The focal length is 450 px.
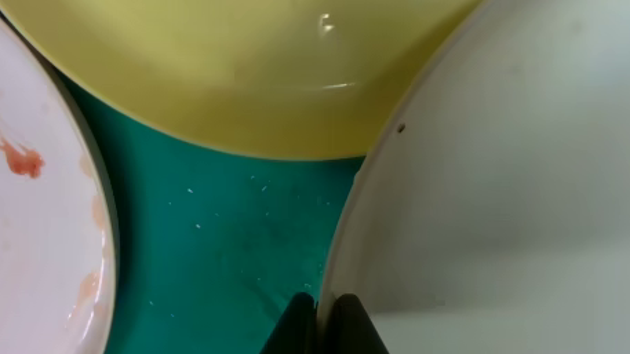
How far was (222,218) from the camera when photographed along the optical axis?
147 mm

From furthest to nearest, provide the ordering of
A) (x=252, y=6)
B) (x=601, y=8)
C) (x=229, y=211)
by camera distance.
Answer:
(x=229, y=211)
(x=252, y=6)
(x=601, y=8)

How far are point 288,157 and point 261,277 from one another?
1.80 inches

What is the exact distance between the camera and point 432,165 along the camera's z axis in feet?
0.370

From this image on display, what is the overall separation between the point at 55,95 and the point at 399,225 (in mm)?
106

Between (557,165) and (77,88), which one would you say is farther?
(77,88)

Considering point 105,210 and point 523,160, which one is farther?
point 105,210

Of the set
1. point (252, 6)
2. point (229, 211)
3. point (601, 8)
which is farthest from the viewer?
point (229, 211)

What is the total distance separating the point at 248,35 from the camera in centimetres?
12.8

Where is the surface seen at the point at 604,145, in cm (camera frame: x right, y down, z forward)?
(7.5, -0.8, 11.3)

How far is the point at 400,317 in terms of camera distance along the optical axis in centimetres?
11.9

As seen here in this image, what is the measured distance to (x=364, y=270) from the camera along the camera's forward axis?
115 millimetres

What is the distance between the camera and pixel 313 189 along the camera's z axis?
0.456 ft

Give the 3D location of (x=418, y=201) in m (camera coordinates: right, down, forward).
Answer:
(0.027, 0.006, 0.115)

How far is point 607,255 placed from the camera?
0.122 m

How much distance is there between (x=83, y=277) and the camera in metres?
0.155

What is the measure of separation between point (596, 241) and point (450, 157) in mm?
49

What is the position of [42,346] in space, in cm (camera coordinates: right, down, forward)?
(-9.8, 6.1, 16.5)

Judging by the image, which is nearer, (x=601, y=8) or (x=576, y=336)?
(x=601, y=8)

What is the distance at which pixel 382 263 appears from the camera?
116mm

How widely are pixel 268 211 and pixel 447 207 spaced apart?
2.21 inches

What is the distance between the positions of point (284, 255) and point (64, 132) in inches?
3.18
